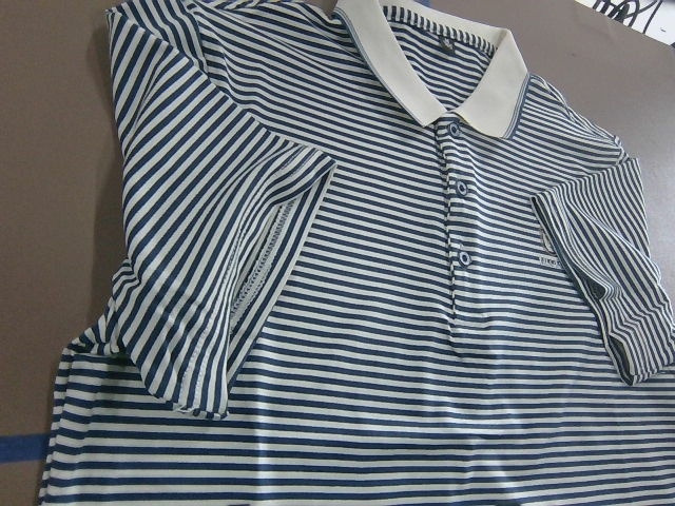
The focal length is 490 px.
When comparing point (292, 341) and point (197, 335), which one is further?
point (292, 341)

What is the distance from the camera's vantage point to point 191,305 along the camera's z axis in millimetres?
226

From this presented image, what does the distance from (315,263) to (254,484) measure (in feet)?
0.387

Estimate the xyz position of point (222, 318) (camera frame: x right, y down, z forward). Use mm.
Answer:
(-56, 30, 237)

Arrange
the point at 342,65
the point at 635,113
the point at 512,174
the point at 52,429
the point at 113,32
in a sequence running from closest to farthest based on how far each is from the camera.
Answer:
the point at 52,429, the point at 113,32, the point at 342,65, the point at 512,174, the point at 635,113

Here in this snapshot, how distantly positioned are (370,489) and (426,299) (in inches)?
4.54

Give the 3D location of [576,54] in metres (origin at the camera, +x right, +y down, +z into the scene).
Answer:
(0.240, -0.203, 0.493)

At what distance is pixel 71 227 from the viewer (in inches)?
9.02

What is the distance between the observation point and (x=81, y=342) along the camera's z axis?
21.1 cm

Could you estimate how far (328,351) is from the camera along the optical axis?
26.8cm

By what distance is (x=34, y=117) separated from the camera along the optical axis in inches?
9.27

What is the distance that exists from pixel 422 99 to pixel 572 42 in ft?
0.809

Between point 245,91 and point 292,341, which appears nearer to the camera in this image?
point 292,341

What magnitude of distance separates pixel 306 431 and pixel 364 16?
277 mm

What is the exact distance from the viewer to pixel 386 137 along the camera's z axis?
1.105ft

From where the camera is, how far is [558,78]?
1.522ft

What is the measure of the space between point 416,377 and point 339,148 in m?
0.150

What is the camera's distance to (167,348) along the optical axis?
0.714 ft

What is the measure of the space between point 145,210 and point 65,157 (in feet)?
0.158

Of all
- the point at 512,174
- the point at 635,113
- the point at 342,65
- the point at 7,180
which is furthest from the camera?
the point at 635,113

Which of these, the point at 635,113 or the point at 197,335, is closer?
the point at 197,335

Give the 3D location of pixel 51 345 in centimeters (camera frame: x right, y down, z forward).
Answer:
(-12.4, 3.9, 21.2)

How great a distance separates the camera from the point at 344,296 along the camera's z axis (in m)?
0.283
